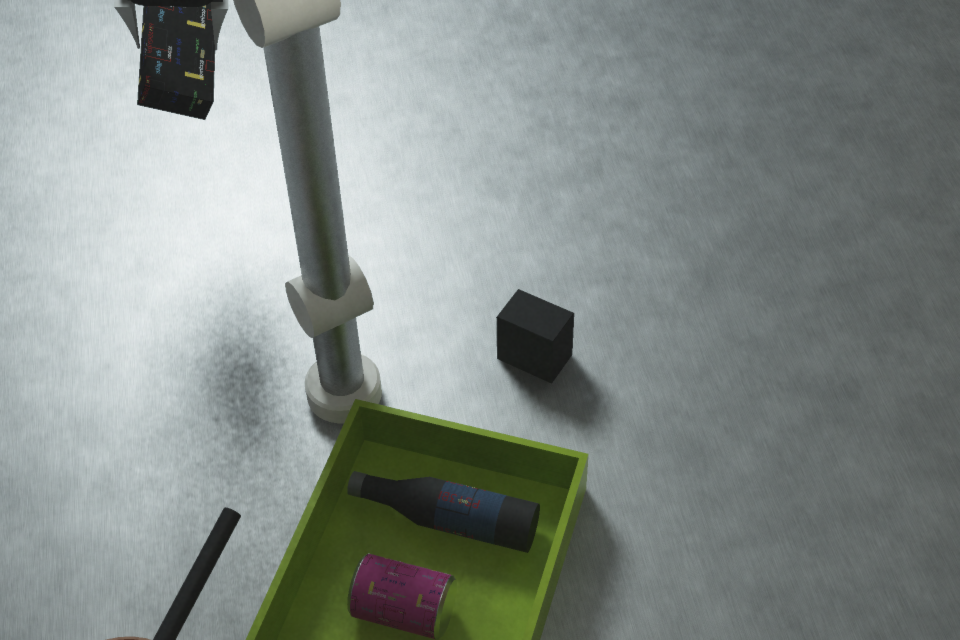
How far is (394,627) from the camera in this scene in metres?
1.57

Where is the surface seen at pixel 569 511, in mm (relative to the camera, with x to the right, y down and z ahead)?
(104, 223, 1617)

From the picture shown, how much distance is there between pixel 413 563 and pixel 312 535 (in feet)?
0.41

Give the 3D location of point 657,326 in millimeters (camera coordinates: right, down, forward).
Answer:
(243, 9, 1897)

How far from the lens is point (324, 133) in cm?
145.6

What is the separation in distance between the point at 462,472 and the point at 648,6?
100.4 centimetres

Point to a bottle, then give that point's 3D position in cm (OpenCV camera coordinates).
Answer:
[454,508], at (-3.0, 22.3, 164.2)

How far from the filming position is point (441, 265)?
1.98 meters

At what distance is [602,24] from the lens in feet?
7.65

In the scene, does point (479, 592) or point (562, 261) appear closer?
point (479, 592)

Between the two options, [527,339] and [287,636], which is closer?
[287,636]

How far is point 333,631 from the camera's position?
1.60 meters

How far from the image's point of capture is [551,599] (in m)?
1.62

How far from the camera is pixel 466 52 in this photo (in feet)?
7.52

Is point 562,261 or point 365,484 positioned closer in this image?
point 365,484

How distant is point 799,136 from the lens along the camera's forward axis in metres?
2.14

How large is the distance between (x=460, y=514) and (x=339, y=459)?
167 millimetres

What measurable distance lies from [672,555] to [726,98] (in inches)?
33.44
